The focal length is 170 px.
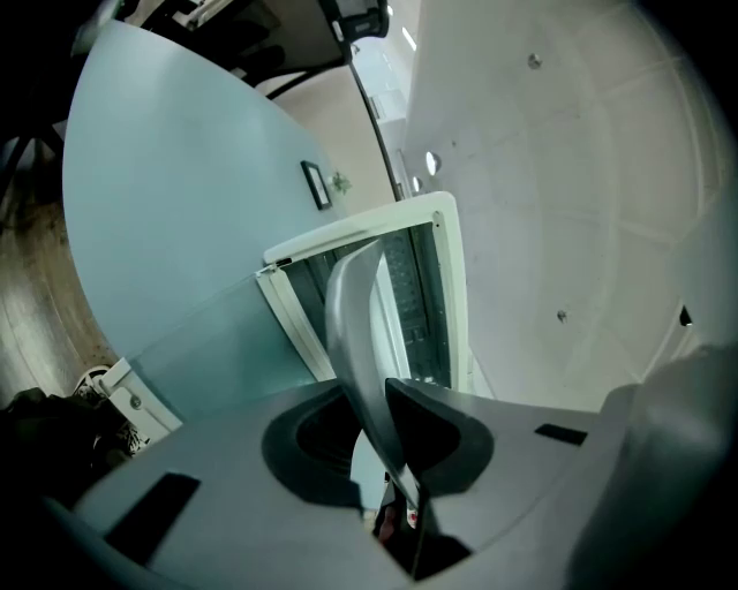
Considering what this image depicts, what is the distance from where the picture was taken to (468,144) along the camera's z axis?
2.924 m

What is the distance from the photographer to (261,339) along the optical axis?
0.717ft

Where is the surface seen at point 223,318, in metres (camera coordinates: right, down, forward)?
(-0.175, 0.031, 0.169)

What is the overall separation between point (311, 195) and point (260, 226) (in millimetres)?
273

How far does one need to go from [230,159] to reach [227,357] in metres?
0.290

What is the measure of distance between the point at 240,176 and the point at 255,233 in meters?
0.100

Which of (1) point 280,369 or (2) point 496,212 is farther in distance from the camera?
(2) point 496,212

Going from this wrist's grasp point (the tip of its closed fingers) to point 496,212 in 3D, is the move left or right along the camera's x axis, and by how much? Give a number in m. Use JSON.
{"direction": "right", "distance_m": 2.690}

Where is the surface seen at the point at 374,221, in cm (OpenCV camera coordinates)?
(0.3, -7.5, 17.7)

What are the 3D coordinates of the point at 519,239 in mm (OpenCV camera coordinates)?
(2885, -1048, 2728)

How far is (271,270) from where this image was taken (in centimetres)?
21.8

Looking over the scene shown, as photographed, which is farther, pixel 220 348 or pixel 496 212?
pixel 496 212

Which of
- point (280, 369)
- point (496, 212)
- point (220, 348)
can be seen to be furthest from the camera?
point (496, 212)

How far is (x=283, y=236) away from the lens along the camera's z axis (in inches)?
12.54

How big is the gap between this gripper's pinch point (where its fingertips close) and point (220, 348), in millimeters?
185

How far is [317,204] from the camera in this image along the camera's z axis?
48.9 cm

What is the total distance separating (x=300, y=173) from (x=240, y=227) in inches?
11.84

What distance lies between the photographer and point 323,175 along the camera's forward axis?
549 mm

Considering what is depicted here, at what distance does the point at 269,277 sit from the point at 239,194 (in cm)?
14.8

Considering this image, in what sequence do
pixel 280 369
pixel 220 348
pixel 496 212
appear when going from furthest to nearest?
pixel 496 212, pixel 280 369, pixel 220 348

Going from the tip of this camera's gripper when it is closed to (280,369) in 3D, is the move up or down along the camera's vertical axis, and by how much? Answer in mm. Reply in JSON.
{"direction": "down", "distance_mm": 65}

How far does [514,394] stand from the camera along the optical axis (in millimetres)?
2343

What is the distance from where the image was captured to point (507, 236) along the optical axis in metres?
3.029

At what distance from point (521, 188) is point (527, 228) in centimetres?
73.7

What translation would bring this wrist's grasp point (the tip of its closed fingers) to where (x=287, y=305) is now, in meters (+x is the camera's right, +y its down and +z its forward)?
(-0.130, -0.034, 0.129)

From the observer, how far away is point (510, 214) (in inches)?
108.69
